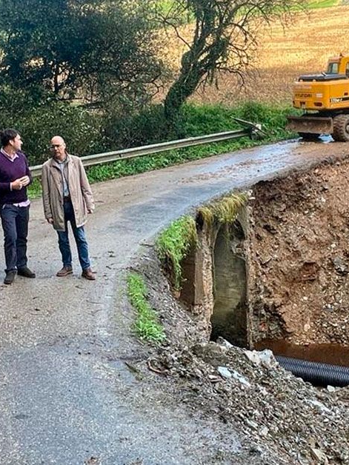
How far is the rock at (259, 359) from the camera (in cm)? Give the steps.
Endpoints: (244, 352), (277, 362)
Real size ≈ 39.7 cm
Size in the image = √((277 − 244)² + (362 − 352)²) = 34 px
Focal length ≈ 670 px
Distance = focal length × real size / size in the image = 670 × 39.7 / 34 = 782.3 cm
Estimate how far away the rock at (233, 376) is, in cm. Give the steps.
Endpoints: (216, 369), (251, 384)
Real size ≈ 35.1 cm
Size in the image = √((251 − 216)² + (384 − 369)²) = 38 px
Distance = focal length × real size / size in the image = 670 × 35.1 / 38 = 618.9 cm
